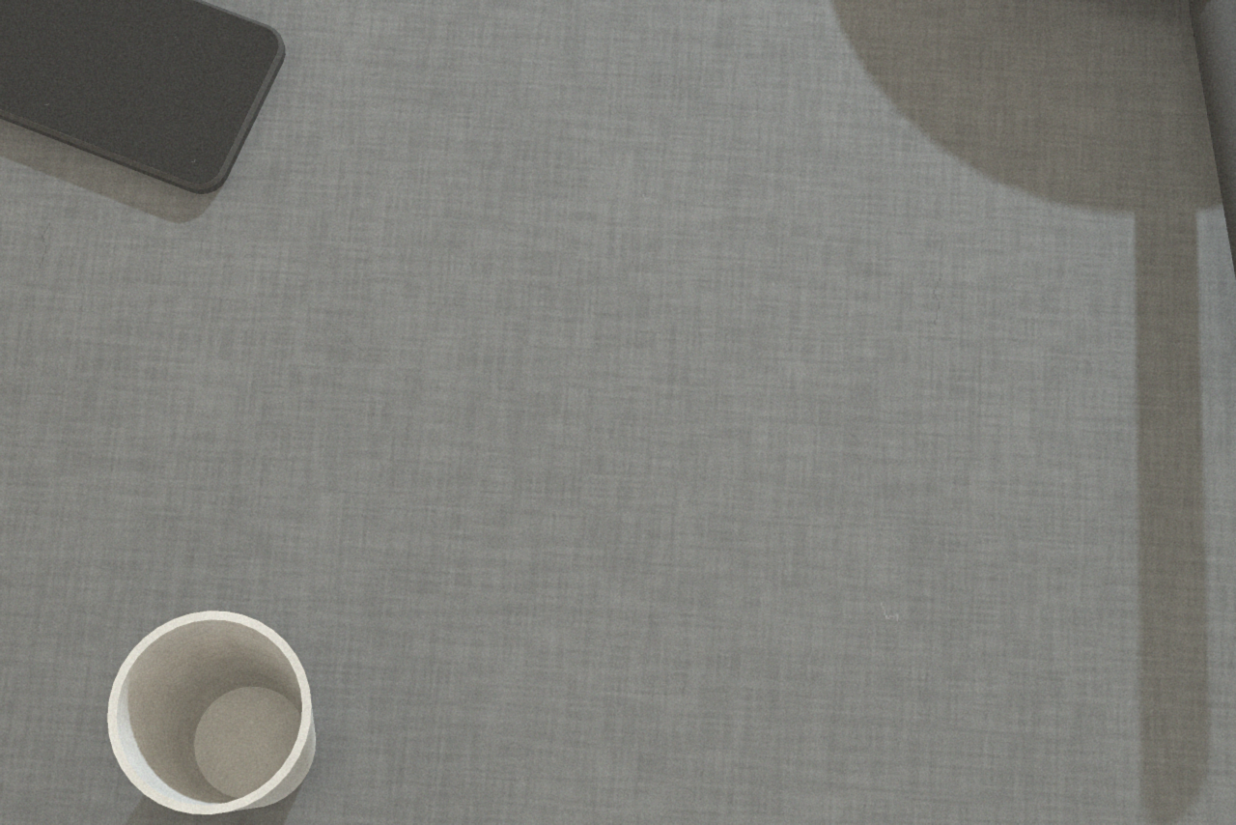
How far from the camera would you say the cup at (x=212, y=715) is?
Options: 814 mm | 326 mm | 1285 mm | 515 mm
814 mm
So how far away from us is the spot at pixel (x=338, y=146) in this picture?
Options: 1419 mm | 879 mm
879 mm
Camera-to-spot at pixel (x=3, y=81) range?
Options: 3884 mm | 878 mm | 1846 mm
878 mm
